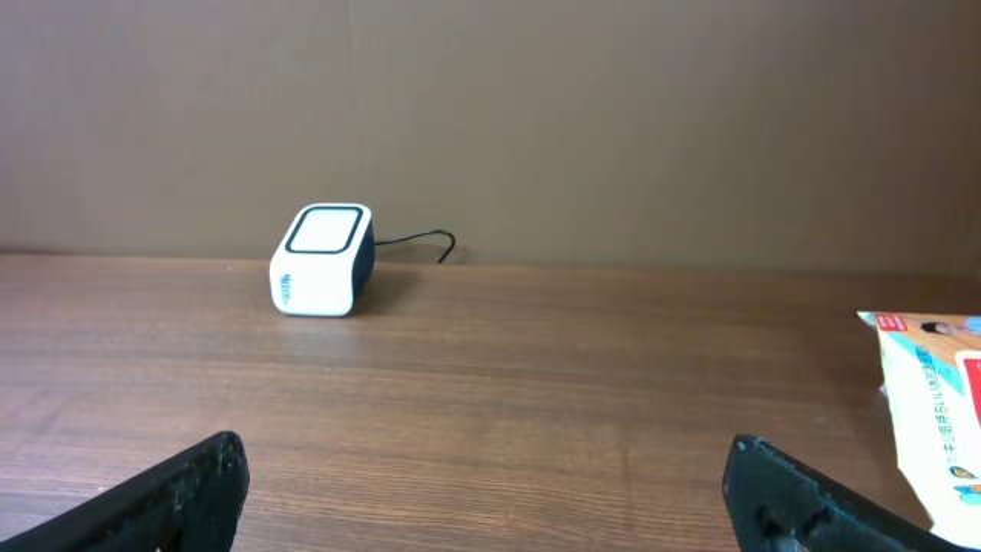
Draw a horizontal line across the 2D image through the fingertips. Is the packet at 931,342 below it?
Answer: No.
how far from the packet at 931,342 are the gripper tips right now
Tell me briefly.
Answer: Distance from the fingertips to the packet at 931,342: 42.3 cm.
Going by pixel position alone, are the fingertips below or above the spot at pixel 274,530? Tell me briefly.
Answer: The fingertips appear above the spot at pixel 274,530 in the 2D image.
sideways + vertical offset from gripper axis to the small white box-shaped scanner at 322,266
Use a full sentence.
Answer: The sideways and vertical offset from the gripper's axis to the small white box-shaped scanner at 322,266 is 16.8 cm left and 13.0 cm down.
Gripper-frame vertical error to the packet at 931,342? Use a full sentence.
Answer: The TCP, moving up or down in the gripper's own frame to center on the packet at 931,342, needs to go 12.5 cm down.
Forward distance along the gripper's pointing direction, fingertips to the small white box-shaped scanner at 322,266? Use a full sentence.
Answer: Counting only the direction the gripper points, the small white box-shaped scanner at 322,266 is ahead of the jaw tips by 38.8 cm.
